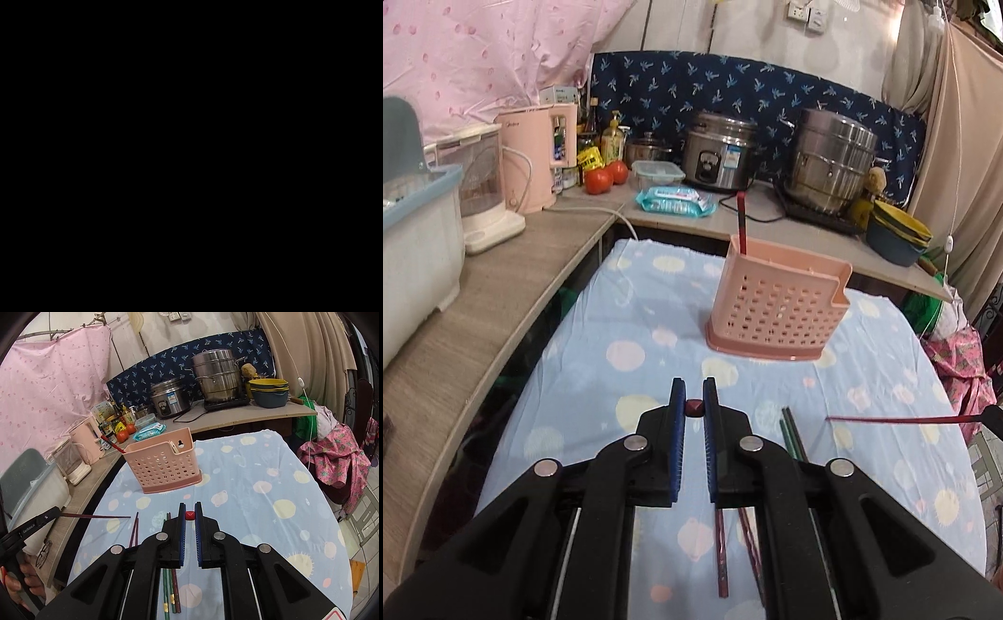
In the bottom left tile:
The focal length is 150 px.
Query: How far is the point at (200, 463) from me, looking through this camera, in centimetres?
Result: Roughly 47.9 cm
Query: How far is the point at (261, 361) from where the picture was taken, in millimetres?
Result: Roughly 750 mm
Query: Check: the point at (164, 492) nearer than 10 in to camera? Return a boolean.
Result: False
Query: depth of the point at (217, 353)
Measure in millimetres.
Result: Roughly 589 mm
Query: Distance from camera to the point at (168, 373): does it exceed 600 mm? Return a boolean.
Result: True
